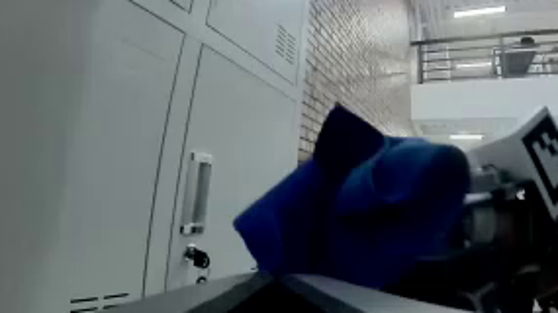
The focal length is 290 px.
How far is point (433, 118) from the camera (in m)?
4.630
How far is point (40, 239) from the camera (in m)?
0.215
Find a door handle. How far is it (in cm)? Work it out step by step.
Location: (198, 163)
Edges: (192, 232), (202, 153)
Apparent size = √((202 - 192)² + (232 - 153)²) = 80 px
True size ≈ 10.6 cm
Distance = focal length · true size / apparent size = 290 · 10.6 / 80 = 38.4 cm
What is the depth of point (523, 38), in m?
4.259
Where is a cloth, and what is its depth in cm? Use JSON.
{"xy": [372, 204], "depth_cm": 13.0}
